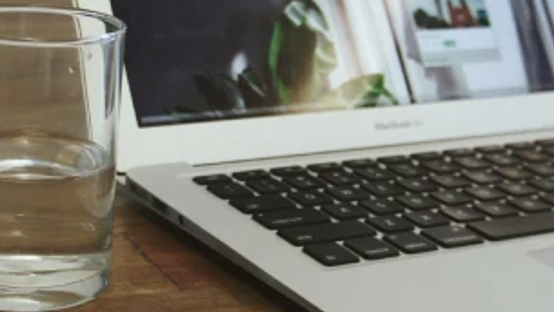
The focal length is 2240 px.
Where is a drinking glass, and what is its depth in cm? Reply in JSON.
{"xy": [28, 156], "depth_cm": 73.0}
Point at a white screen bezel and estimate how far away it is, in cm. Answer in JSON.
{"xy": [315, 120], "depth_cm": 87.8}
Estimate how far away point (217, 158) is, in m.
0.848
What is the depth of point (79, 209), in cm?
72.3
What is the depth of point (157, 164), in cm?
83.4
